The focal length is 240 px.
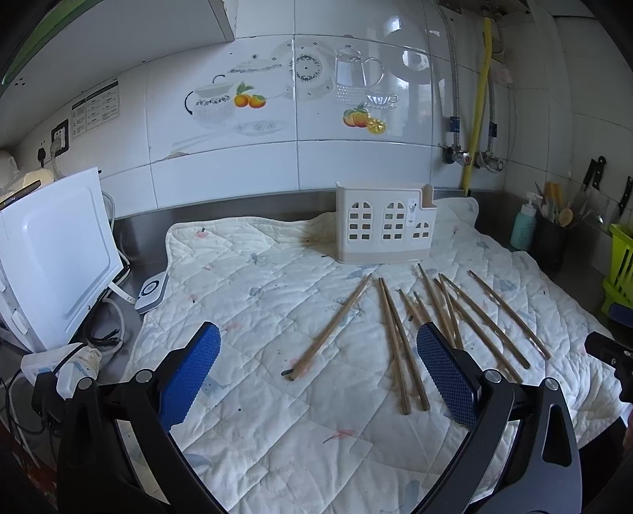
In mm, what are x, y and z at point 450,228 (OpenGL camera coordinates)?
(350, 72, -579)

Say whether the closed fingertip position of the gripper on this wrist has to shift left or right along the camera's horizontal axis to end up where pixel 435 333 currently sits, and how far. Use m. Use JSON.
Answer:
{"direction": "right", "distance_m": 0.050}

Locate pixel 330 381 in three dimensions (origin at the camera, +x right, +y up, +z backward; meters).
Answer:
(0.013, -0.132, -0.232)

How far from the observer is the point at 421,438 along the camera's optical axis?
0.530 ft

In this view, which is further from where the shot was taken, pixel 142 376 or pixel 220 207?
pixel 220 207

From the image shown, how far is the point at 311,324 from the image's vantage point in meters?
0.312

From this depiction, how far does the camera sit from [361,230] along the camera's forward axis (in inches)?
16.60

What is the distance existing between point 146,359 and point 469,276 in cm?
53.8

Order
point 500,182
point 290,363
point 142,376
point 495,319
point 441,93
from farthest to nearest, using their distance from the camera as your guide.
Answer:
1. point 500,182
2. point 441,93
3. point 495,319
4. point 290,363
5. point 142,376

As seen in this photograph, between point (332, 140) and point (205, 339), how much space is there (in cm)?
48.5

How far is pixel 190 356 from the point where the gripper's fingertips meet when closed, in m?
0.072

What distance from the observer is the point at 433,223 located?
0.436 metres

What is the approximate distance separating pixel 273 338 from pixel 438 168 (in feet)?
1.823

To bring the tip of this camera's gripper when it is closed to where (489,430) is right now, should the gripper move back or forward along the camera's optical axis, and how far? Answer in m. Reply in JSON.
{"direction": "back", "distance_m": 0.091}

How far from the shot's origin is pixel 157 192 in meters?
0.448

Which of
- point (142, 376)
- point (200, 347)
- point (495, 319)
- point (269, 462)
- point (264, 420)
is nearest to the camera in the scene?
point (142, 376)

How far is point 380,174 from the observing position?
20.98 inches

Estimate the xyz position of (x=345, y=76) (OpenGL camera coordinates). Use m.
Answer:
(0.058, 0.382, -0.415)

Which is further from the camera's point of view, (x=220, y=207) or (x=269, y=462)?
(x=220, y=207)

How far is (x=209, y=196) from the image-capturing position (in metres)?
0.482

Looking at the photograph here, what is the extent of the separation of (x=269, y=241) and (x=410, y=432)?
43.8cm

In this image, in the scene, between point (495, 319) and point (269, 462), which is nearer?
point (269, 462)

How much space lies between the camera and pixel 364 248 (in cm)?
43.6

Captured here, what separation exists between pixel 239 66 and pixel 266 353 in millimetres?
520

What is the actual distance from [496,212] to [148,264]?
99.6 cm

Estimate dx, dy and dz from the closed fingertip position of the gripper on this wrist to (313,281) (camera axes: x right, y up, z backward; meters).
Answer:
(-0.009, -0.008, -0.270)

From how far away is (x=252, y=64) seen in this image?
1.211 feet
